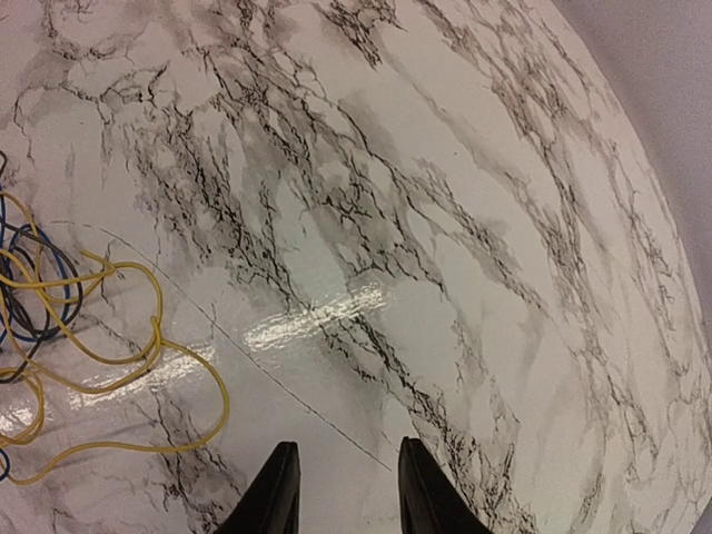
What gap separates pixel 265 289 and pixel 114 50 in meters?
0.180

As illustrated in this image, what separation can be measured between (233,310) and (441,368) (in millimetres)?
111

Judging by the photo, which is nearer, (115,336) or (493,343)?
(115,336)

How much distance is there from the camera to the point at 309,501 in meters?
0.160

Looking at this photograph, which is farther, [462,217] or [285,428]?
[462,217]

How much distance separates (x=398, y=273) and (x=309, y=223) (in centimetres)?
5.3

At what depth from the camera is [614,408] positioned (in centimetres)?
23.0

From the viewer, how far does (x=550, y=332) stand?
224 mm

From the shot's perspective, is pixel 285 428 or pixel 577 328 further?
pixel 577 328

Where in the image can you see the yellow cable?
(121, 358)

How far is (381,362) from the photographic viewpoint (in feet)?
0.613

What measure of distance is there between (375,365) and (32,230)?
0.622 ft

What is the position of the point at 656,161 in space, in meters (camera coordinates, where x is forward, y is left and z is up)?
(0.339, -0.366, 0.120)

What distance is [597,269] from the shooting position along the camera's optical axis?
0.253 meters

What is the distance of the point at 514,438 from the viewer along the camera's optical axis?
198mm

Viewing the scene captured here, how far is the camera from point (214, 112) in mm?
192

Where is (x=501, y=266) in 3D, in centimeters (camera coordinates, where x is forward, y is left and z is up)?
(22.3, -9.5, -0.2)

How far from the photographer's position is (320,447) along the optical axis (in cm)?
16.8
